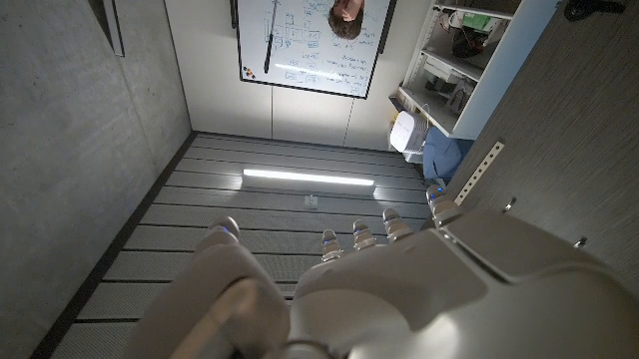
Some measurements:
Compare the depth of the whiteboard seen at (303,45) and the spot at (276,163). Which is farther? Reply in plain English.
The more distant is the spot at (276,163).
2.1m — is the spot at (96,57) closer than that to the camera?
Yes.
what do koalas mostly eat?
koalas mostly eat eucalyptus leaves.
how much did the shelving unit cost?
i can't tell the shelf's price from a photo.
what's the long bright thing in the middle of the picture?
a ceiling light
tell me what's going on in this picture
it's an upside-down view of a room with a robot hand in the foreground, a lit strip on the ceiling, a board with writing, some shelves and part of a person's head.
Next, the distance between the whiteboard seen at (303,45) and the ceiling light strip seen at (307,179). (Unit: m) Reply in plain English.
Straight line: 1.05m.
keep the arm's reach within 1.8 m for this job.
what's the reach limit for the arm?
the arm's reach limit is 1.8 m.
I'd like the distance from the camera to the spot at (169,166). (Unit: m) Reply in plain English.
Estimated at 2.03m.
